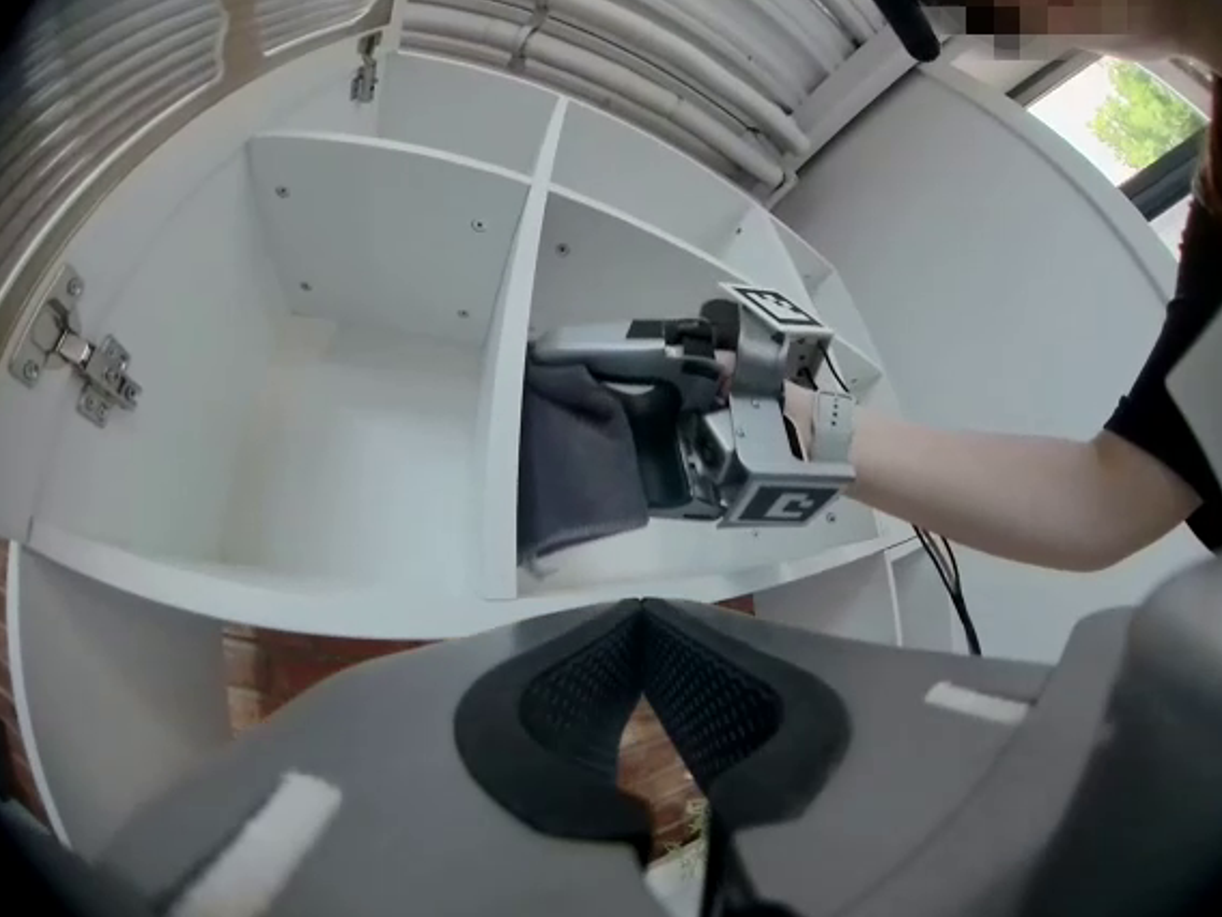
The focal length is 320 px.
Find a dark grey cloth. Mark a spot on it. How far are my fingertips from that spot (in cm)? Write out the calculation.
Where the fingertips would meet: pixel (667, 593), depth ≈ 11.0 cm
Dark grey cloth: pixel (579, 472), depth ≈ 16.1 cm
Ahead = object depth − fingertip depth = 16.1 − 11.0 = 5.1 cm
Right of the fingertips ≈ -4.1 cm
Down from the fingertips ≈ -3.9 cm
Total distance = √(ahead² + right² + down²) = √(5.1² + (-4.1)² + (-3.9)²) = 7.6 cm
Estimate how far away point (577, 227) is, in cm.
27.3
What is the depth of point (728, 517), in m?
0.18
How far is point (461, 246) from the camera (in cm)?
27.0
